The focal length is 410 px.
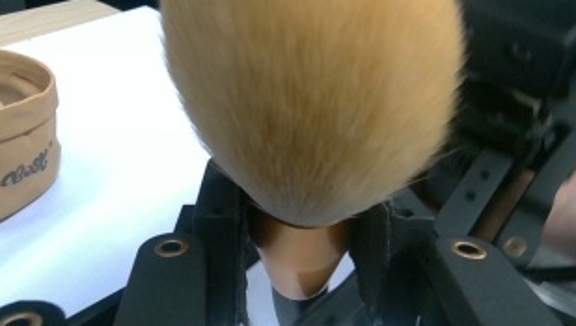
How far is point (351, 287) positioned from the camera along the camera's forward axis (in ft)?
0.348

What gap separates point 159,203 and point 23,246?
88 mm

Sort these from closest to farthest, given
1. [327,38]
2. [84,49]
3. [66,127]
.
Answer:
[327,38]
[66,127]
[84,49]

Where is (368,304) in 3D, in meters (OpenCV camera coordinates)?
(0.017, 0.030, 0.088)

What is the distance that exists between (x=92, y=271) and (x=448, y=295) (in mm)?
217

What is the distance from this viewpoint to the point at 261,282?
0.260m

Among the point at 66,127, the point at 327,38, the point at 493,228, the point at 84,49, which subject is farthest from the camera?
the point at 84,49

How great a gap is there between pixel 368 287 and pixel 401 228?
0.65 inches

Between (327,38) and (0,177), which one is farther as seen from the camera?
(0,177)

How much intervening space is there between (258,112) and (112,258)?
0.217m

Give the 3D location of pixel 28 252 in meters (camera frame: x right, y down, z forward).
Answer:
(-0.150, 0.052, 0.224)

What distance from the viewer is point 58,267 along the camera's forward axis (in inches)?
8.78

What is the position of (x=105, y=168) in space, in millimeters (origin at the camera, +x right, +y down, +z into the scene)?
(-137, 4, 293)

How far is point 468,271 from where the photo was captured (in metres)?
0.069

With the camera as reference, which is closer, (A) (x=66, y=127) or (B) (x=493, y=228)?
(B) (x=493, y=228)

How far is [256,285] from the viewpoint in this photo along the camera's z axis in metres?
0.257

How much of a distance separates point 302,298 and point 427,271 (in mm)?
38

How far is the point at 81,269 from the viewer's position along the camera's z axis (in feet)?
0.744

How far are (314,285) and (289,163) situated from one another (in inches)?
1.79

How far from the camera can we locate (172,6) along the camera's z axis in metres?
0.059

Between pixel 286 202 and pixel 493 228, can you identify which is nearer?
pixel 286 202

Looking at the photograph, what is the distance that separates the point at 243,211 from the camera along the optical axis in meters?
0.087

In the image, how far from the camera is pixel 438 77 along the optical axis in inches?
2.44
